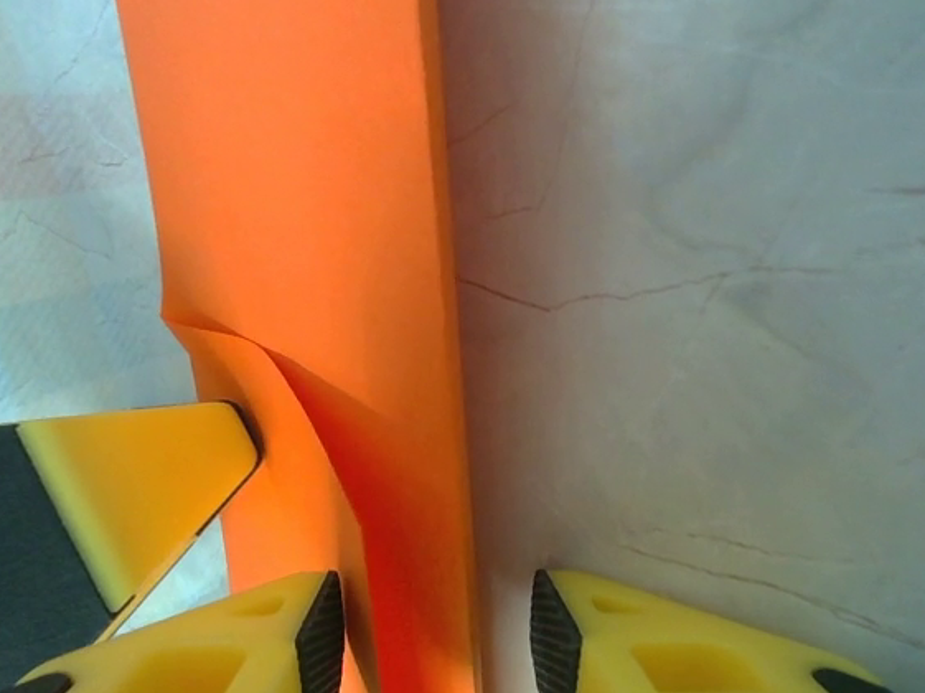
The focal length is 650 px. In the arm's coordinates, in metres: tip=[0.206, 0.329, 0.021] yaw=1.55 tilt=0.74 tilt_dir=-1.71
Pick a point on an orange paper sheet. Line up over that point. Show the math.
Orange paper sheet: pixel (289, 76)
Spot straight below the gripper: (464, 580)
Gap right in the image ≈ -0.033 m
Gap up in the image ≈ 0.070 m
Image right, in the arm's axes = (cos(yaw), sin(yaw)) = (cos(1.55), sin(1.55)) = (0.021, 1.000)
Image up, in the arm's axes = (-sin(yaw), cos(yaw)) = (-1.000, 0.021)
Move = gap right * image right + gap up * image up = -0.033 * (0.021, 1.000) + 0.070 * (-1.000, 0.021) = (-0.071, -0.032) m
Goal = tip + move = (0.206, 0.329) + (-0.071, -0.032) = (0.135, 0.297) m
Length of the move = sqrt((-0.071)^2 + (-0.032)^2) = 0.078 m
Lined up already (within 0.02 m)? 0.078 >= 0.02, so no
